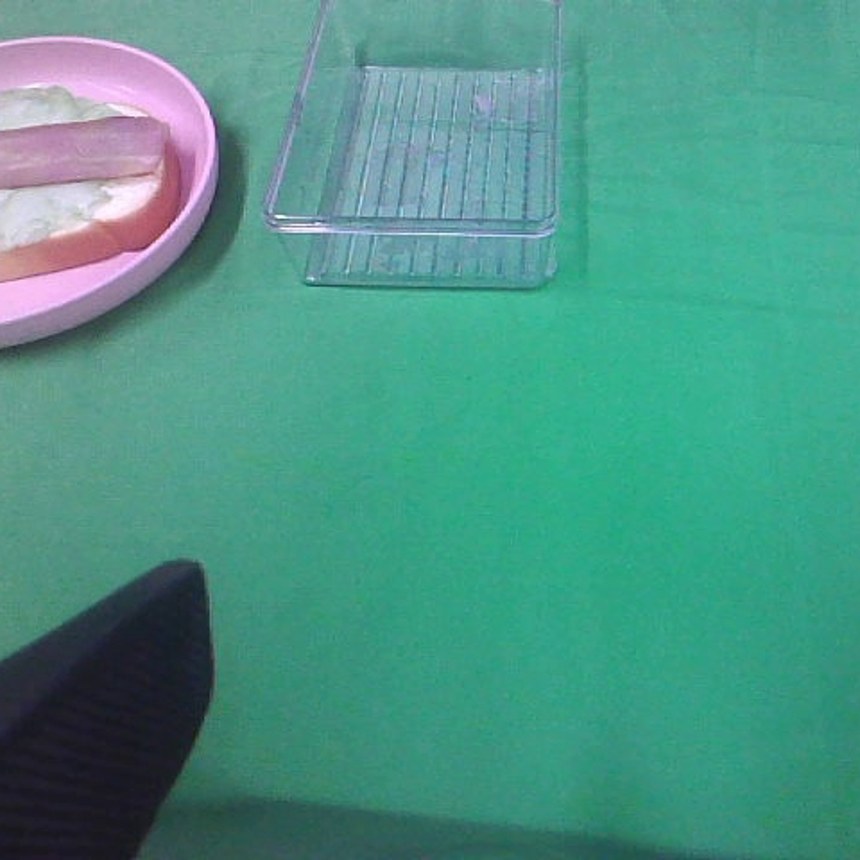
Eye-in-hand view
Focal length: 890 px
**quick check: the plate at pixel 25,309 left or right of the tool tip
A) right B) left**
B)

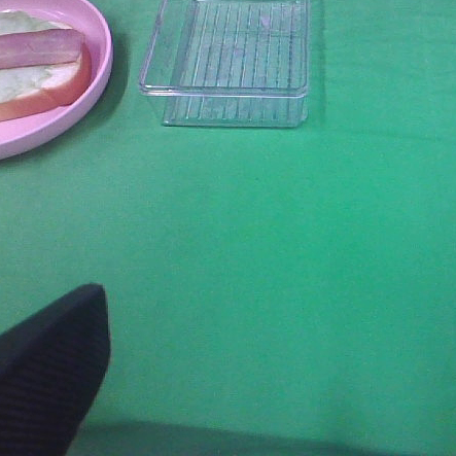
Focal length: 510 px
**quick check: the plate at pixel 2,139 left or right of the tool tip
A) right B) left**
B)

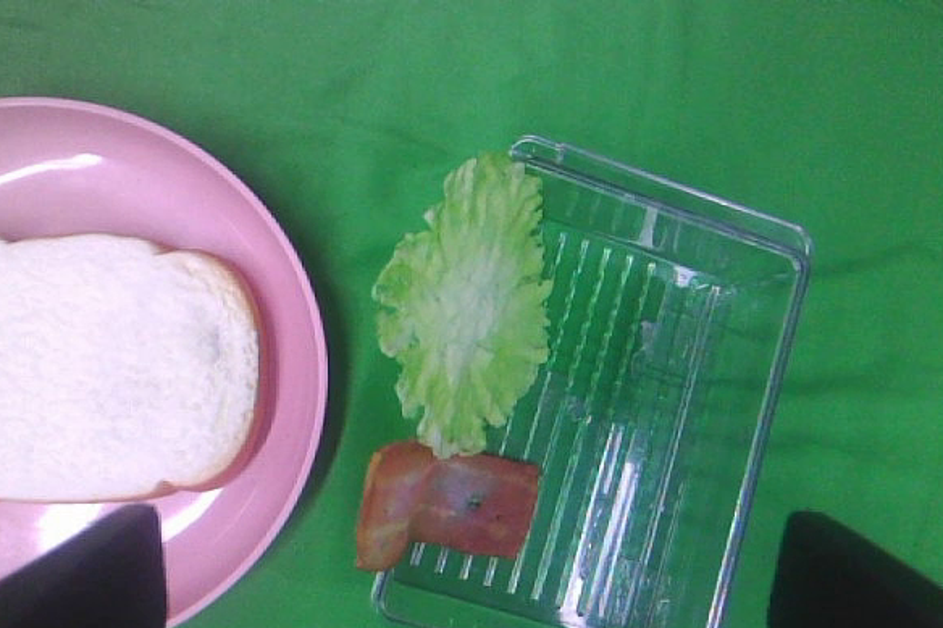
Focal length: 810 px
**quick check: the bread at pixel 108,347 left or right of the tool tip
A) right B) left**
B)

